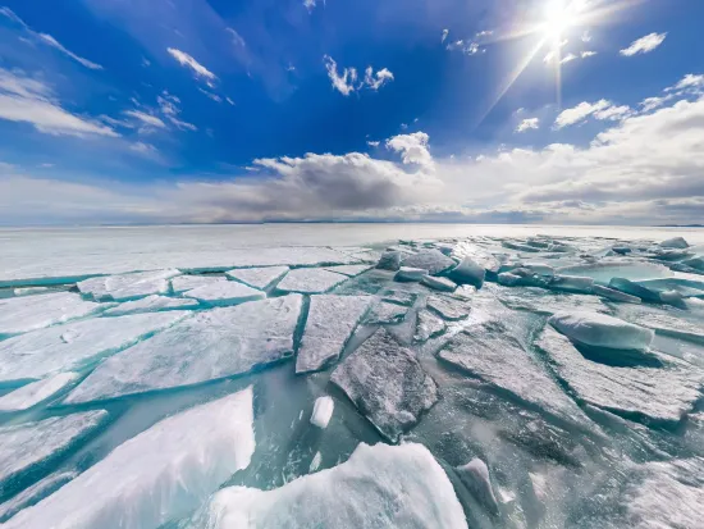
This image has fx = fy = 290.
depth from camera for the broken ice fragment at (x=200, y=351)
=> Roughly 9.3 feet.
